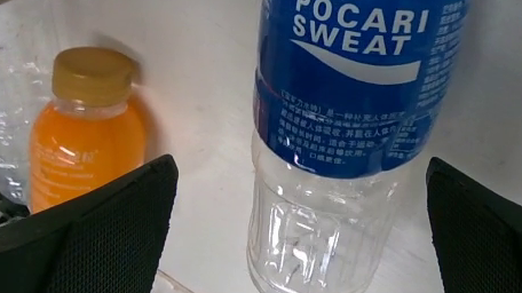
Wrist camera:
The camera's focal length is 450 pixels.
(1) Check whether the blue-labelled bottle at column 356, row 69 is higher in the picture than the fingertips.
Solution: Yes.
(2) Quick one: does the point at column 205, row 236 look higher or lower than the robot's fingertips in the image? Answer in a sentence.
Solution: In the image, the point at column 205, row 236 appears lower than the robot's fingertips.
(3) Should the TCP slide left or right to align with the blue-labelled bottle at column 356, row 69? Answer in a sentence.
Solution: To line up with the blue-labelled bottle at column 356, row 69, the gripper must shift right.
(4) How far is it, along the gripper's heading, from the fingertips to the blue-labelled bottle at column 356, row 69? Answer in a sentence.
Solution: Projected onto the approach axis, the distance from the fingertips to the blue-labelled bottle at column 356, row 69 comes to 5 millimeters.
